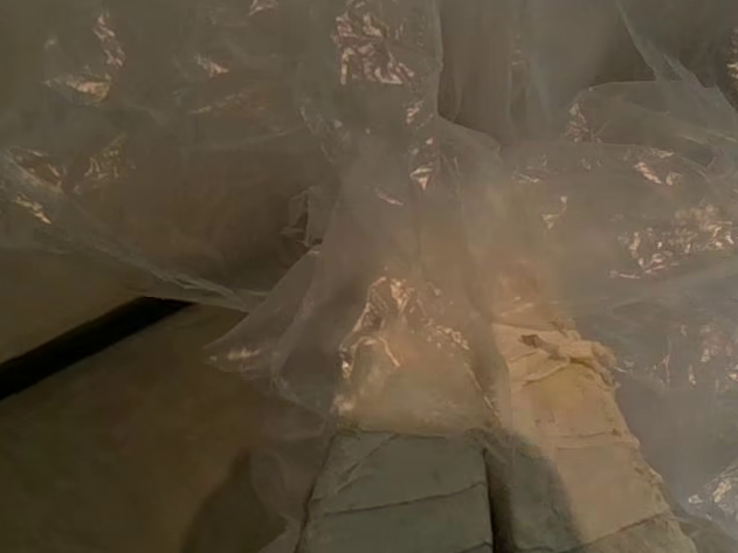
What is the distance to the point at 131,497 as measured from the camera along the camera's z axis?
814 mm

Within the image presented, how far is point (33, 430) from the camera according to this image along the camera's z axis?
87.2 centimetres

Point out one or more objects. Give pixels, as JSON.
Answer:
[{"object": "trash bag", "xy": [577, 152]}]

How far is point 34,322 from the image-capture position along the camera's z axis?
879 millimetres

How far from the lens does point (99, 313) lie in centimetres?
93.1

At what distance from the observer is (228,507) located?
79.5 cm

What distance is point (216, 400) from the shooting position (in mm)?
877

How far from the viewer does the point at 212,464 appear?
827mm
